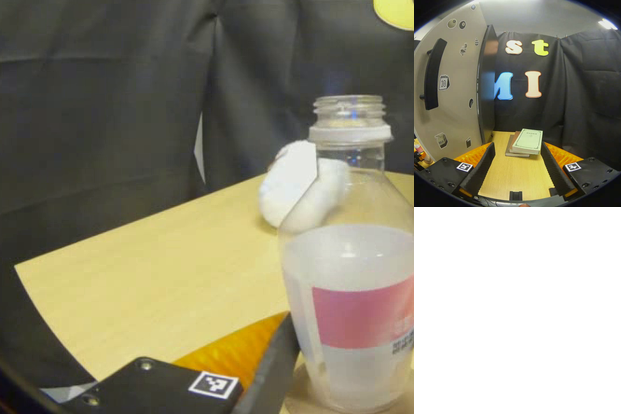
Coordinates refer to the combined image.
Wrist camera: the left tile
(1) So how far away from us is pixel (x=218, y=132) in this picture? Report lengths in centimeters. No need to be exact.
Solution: 110
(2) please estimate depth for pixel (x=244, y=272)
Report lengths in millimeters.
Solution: 359
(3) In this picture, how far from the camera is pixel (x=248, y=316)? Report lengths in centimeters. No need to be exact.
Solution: 28
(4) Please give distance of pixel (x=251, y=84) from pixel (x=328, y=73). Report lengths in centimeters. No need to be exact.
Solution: 28
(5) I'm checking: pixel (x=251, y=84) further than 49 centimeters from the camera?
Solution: Yes
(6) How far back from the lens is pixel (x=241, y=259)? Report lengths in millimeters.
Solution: 390
